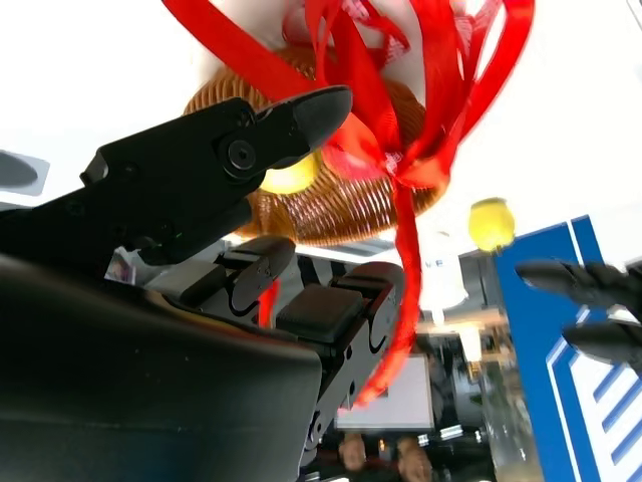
What's the camera depth reading for the point at x=528, y=364 (cm)? No need to be exact. Just the number.
107
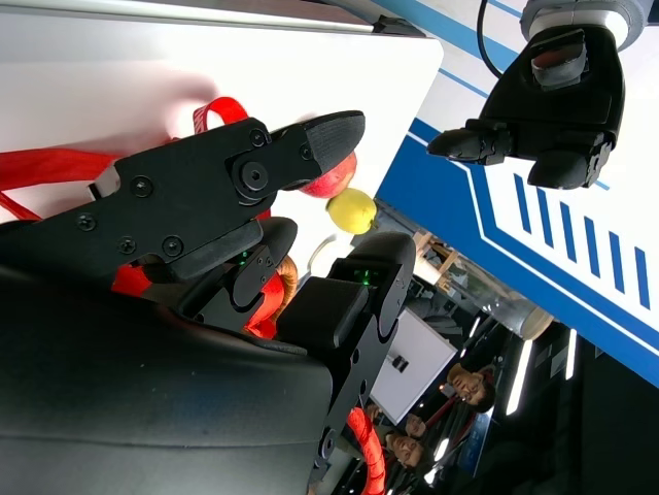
What's the camera depth reading for the point at x=354, y=28 (cm)? No need to be exact. Just the number.
36
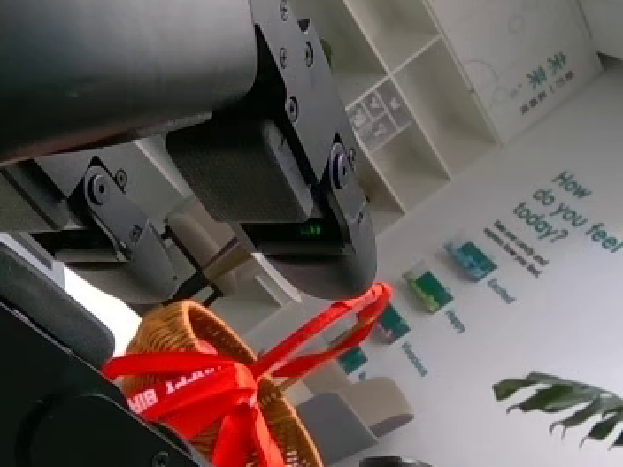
What's the camera depth reading for the point at x=409, y=160 (cm)? No need to be exact. Just the number.
437
